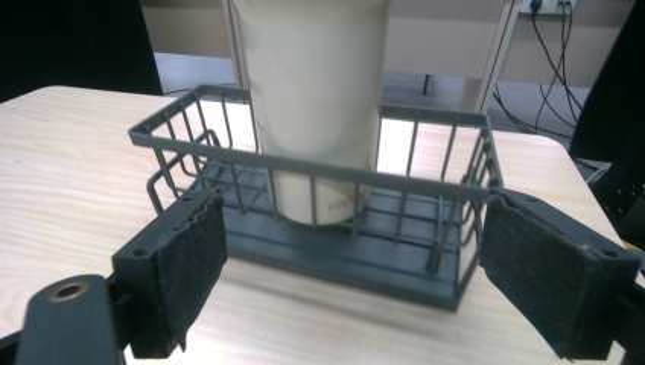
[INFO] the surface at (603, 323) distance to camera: 6.6 cm
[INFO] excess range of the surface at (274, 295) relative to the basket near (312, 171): 5.9 cm
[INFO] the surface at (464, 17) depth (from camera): 134.6 cm
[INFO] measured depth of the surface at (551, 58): 135.0 cm
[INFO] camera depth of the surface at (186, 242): 7.6 cm
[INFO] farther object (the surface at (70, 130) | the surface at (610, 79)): the surface at (610, 79)
